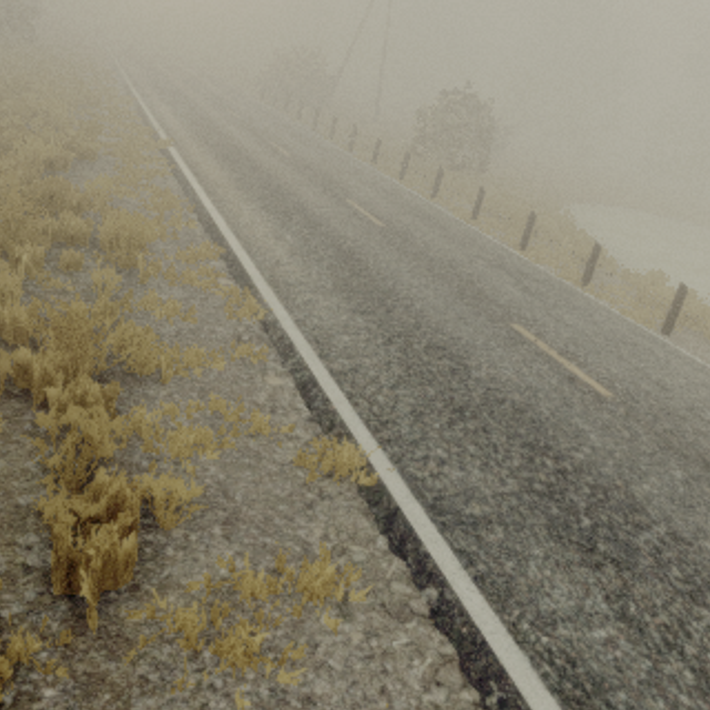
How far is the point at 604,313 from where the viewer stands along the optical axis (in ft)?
42.0

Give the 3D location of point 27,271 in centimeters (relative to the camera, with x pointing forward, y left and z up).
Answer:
(850, 380, 101)

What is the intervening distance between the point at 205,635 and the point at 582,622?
7.97ft

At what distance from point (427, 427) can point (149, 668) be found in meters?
3.54

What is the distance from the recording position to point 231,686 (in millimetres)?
3979

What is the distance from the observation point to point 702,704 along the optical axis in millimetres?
4306

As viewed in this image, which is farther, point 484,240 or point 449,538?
point 484,240

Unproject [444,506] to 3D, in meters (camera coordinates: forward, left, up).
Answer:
(5.71, -0.73, -1.19)

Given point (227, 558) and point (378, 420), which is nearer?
point (227, 558)

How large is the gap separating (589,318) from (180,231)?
7.06 m

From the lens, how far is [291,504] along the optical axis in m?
5.58

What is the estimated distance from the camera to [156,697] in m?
3.82

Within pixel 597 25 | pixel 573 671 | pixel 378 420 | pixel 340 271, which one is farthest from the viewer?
pixel 597 25

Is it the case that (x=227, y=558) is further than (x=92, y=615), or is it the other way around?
(x=227, y=558)

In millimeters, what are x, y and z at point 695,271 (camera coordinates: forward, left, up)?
(24395, -12146, 3013)

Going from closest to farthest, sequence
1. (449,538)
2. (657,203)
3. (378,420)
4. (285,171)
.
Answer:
(449,538) → (378,420) → (285,171) → (657,203)

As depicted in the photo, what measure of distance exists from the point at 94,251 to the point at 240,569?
6.12 m

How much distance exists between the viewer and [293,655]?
421 centimetres

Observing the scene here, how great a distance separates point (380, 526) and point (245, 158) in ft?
49.1

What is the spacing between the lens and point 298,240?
39.9ft

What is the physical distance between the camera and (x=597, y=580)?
5.21m

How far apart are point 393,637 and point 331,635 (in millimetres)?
398
